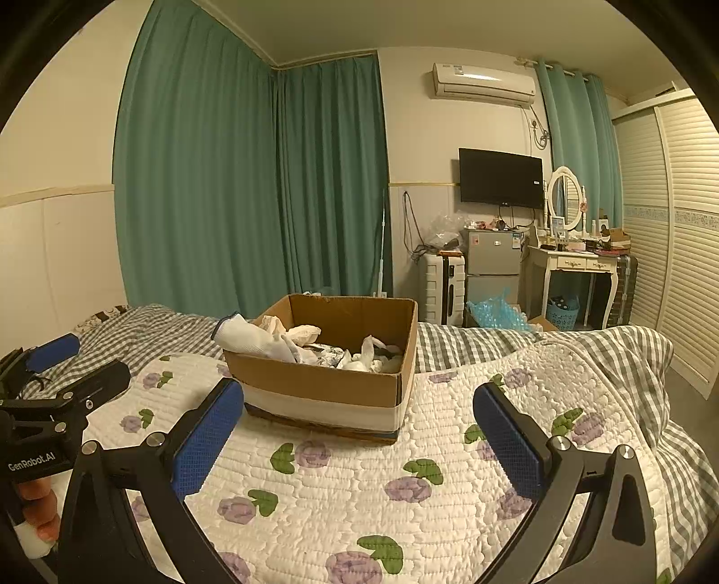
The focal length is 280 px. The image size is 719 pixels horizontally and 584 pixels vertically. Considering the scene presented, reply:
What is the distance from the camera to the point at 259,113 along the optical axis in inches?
66.64

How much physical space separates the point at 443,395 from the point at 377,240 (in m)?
1.941

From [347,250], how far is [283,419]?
6.501 ft

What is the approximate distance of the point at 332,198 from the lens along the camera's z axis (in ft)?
7.070

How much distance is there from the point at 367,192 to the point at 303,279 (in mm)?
912

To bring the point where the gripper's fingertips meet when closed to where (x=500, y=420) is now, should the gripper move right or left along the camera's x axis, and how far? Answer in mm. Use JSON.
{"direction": "right", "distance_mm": 47}

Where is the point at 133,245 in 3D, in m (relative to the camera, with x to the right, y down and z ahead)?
(-0.927, -0.232, 0.848)

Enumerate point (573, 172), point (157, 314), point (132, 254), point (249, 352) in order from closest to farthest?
point (249, 352) < point (157, 314) < point (132, 254) < point (573, 172)

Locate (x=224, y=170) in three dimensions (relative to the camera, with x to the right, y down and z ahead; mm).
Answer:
(-807, -791, 1403)

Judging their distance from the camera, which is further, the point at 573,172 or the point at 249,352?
the point at 573,172

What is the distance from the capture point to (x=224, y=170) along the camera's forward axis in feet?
4.602

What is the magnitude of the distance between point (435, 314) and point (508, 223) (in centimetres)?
96.3

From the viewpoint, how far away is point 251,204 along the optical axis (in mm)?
1750

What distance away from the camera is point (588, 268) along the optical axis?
1480 millimetres

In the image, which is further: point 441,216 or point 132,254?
point 441,216

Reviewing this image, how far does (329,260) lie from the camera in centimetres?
228.7

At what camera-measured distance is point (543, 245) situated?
1.682m

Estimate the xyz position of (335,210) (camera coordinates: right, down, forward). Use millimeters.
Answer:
(-181, -743, 2183)

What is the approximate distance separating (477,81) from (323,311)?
2.222m

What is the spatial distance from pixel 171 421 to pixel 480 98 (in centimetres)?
258.3

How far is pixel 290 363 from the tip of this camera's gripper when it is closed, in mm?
171

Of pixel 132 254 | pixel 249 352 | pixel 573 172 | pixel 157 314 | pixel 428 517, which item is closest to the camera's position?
pixel 428 517

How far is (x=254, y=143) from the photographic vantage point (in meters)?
1.686

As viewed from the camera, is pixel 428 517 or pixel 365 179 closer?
pixel 428 517

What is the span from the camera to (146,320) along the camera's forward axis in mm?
622

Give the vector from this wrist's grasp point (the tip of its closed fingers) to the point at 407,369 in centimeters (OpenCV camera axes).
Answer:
(5.5, 3.9, 17.3)

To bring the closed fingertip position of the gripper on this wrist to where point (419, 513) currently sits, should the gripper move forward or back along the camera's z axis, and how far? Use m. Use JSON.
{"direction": "forward", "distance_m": 0.076}
